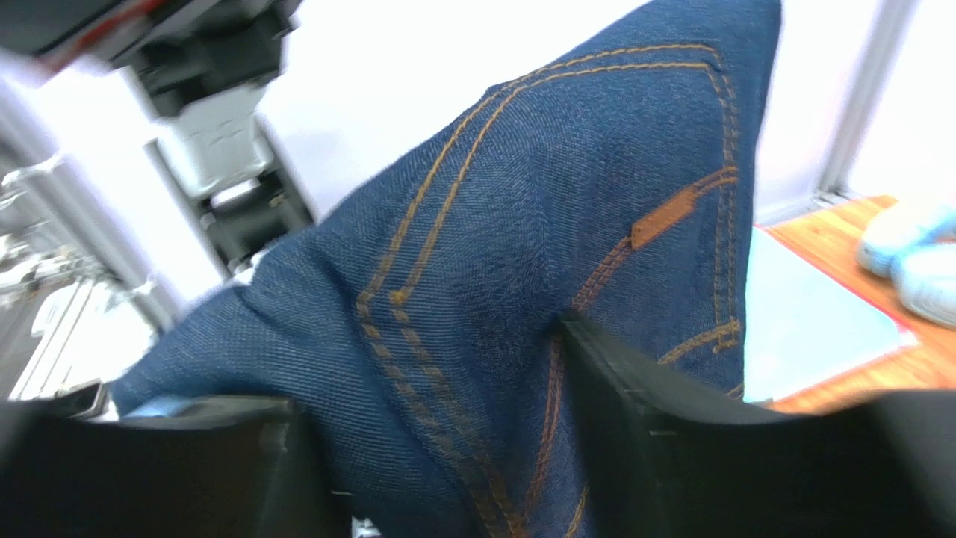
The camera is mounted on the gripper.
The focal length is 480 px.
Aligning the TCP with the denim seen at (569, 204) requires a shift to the right.
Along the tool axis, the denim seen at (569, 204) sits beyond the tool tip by six millimetres.
